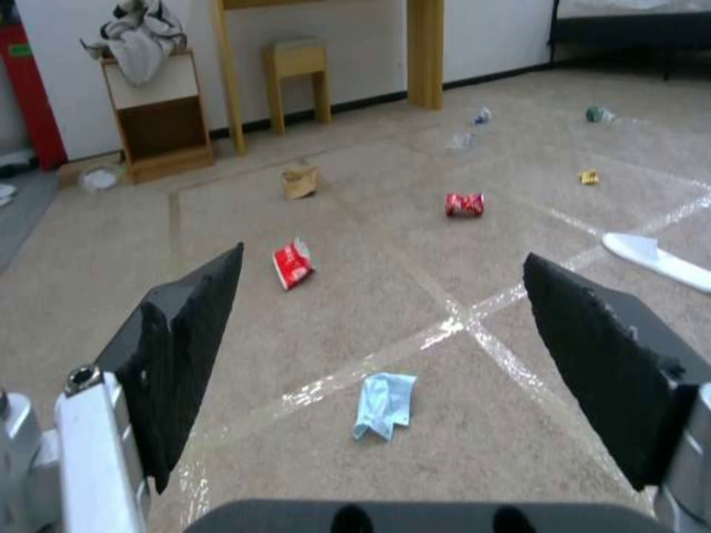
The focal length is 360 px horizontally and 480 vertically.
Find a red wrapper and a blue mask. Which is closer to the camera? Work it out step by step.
Red wrapper: pixel (293, 265), depth ≈ 102.9 cm
Blue mask: pixel (383, 405), depth ≈ 65.9 cm
Comparison: 65.9 < 102.9
Closer to the camera: blue mask
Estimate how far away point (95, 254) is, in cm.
126.2
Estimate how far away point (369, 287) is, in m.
0.969
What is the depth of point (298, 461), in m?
0.611
